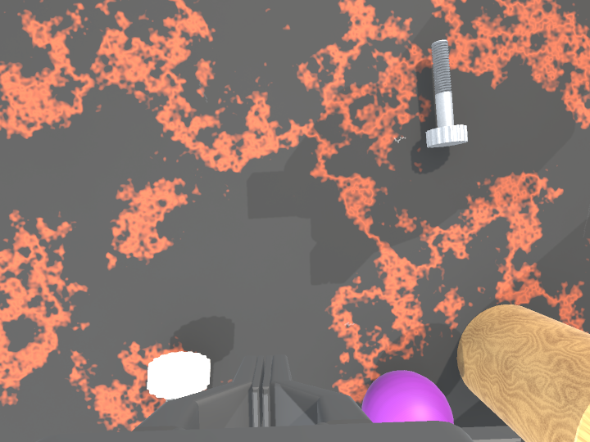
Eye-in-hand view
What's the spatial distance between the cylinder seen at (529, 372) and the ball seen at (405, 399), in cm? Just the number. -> 5.2
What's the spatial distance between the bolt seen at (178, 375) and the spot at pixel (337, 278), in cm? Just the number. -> 8.9
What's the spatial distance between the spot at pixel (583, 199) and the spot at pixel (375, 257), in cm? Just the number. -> 12.1
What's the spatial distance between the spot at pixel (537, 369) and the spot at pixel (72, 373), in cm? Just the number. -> 21.6
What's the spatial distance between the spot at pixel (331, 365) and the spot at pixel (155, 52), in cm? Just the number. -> 18.5
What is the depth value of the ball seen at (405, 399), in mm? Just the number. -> 162
